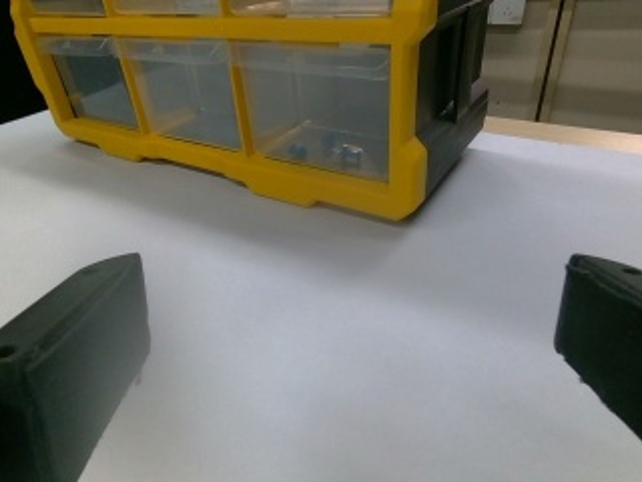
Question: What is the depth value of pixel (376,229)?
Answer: Roughly 275 millimeters.

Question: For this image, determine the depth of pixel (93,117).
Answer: Roughly 425 millimeters.

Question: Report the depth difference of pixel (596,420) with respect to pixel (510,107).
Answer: Roughly -1361 millimeters.

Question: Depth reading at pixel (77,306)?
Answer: Roughly 70 millimeters.

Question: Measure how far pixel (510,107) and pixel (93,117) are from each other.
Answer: Roughly 1449 millimeters.

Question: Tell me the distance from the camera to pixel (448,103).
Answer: Roughly 288 millimeters.

